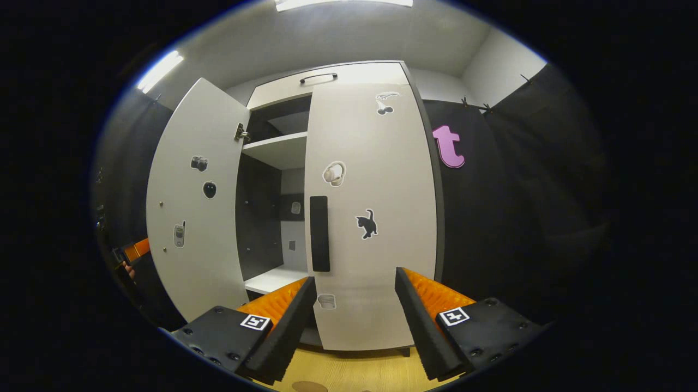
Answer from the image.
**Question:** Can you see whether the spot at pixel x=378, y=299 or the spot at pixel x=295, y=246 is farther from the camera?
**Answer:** the spot at pixel x=295, y=246

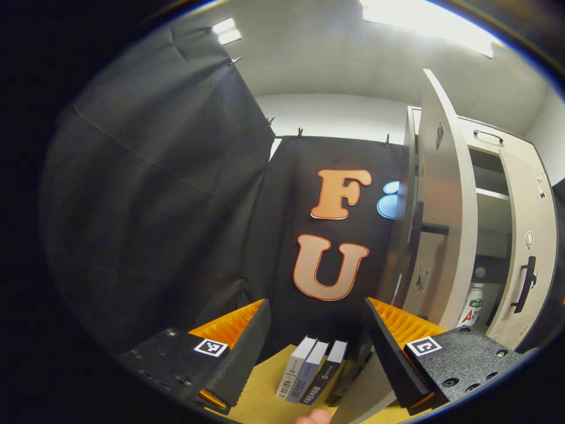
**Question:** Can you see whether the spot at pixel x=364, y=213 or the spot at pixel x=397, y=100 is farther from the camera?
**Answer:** the spot at pixel x=397, y=100

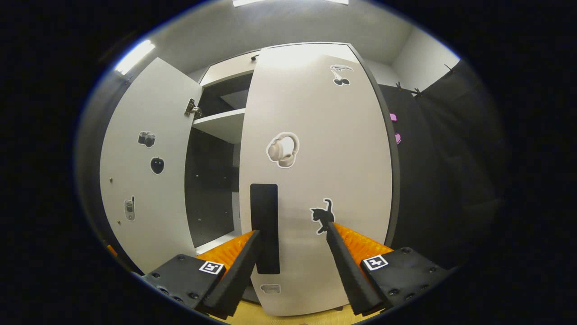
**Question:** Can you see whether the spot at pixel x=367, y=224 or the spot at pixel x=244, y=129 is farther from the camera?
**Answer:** the spot at pixel x=244, y=129

